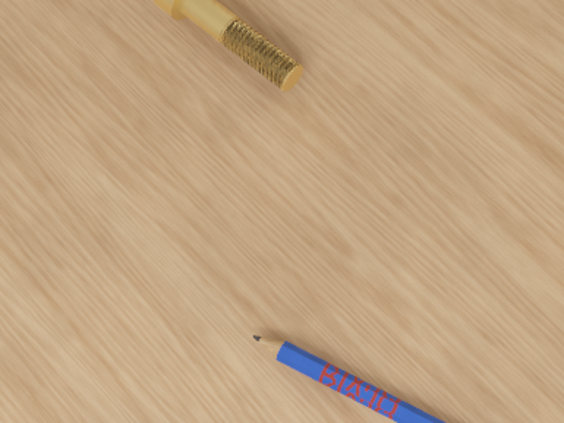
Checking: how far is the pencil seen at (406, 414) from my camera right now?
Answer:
approx. 40.2 cm
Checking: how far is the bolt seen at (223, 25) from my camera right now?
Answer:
approx. 44.4 cm
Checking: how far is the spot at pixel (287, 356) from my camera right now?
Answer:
approx. 41.6 cm
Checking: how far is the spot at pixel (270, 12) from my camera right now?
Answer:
approx. 46.3 cm
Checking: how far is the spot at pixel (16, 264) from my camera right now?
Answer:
approx. 45.7 cm
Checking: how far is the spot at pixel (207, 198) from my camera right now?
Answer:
approx. 44.8 cm
